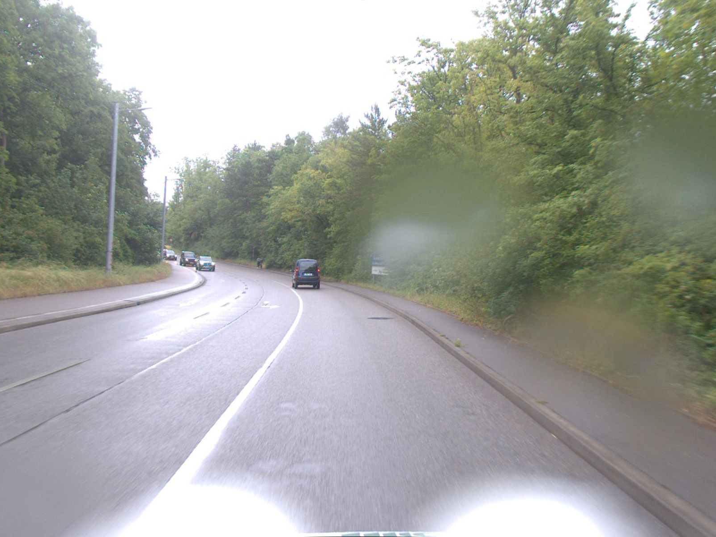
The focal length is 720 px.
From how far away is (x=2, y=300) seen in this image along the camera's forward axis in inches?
841

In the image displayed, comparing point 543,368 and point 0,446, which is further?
point 543,368

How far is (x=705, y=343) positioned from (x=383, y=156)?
4037cm

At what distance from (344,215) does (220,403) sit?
161 ft

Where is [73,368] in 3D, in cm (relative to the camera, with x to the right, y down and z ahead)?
(-407, 137, 1037)

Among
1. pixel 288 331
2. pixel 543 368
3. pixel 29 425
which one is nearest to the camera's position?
pixel 29 425

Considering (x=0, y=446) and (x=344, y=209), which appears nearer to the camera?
(x=0, y=446)

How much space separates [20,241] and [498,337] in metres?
20.0

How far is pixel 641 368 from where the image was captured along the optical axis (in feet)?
30.9

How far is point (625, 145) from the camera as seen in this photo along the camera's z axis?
16.8 m

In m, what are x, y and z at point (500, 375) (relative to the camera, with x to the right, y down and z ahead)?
(1.89, 1.34, 9.55)

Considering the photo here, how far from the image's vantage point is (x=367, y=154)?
52.7 meters

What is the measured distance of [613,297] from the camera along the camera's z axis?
11.8 metres

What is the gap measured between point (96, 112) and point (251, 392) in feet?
147

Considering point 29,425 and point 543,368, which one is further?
point 543,368

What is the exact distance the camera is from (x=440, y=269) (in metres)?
32.1

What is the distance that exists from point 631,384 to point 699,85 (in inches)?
332

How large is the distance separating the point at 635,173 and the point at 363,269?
129ft

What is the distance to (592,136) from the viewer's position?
58.0 ft

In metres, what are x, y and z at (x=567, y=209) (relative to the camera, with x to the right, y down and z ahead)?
(4.22, -1.13, 14.50)

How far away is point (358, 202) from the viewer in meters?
54.1

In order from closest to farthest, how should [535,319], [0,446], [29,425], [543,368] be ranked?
[0,446] < [29,425] < [543,368] < [535,319]

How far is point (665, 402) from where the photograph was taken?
7.67 meters
